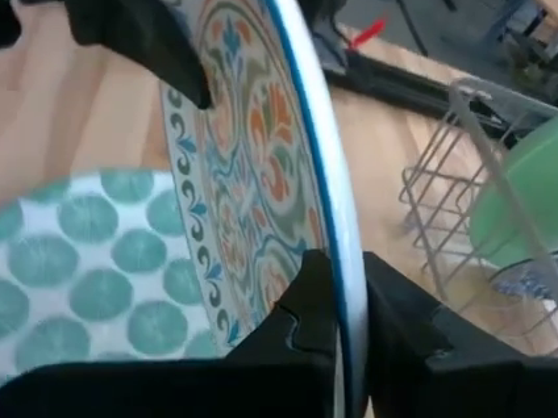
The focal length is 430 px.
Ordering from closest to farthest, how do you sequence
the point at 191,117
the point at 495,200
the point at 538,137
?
the point at 191,117 → the point at 538,137 → the point at 495,200

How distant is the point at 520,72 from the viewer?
11.240 ft

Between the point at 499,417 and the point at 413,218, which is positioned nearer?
the point at 499,417

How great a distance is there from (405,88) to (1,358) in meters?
0.518

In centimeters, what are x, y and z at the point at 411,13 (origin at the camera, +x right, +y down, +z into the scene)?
(106.7, -157.4, 331.6)

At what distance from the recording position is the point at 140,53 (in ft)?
0.619

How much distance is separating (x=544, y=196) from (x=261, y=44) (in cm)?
28.3

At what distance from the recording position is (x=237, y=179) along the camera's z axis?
6.47 inches

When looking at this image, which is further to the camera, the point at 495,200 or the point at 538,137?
the point at 495,200

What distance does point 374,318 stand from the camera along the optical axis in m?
0.080

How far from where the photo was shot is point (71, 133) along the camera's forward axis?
1.114ft

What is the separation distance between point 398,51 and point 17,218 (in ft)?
1.928

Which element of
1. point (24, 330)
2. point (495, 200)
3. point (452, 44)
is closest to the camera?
point (24, 330)

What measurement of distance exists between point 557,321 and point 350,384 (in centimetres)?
42.7

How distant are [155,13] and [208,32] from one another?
3.3cm

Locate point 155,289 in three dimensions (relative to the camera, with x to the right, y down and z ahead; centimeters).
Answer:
(-7.5, 5.0, 27.5)

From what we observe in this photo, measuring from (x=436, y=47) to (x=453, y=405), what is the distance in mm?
3409

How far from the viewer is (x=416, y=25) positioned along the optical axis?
10.420 feet

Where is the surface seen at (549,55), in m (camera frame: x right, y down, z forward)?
(2.350, -1.332, 3.460)

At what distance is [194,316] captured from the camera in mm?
274

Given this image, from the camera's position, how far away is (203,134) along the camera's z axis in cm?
18.9

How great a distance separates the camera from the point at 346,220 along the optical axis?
0.079m

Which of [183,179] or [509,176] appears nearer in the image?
[183,179]
